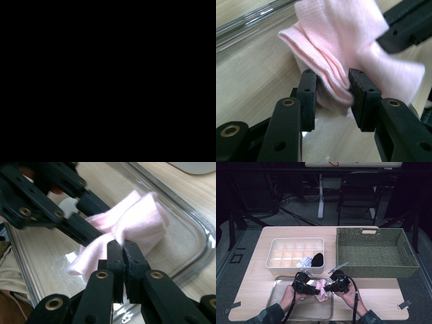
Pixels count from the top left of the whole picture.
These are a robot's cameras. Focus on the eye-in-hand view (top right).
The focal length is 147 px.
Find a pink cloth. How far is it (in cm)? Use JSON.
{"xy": [338, 53], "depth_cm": 8.8}
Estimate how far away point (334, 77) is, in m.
0.085
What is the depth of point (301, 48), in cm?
8.2
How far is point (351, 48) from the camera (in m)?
0.086
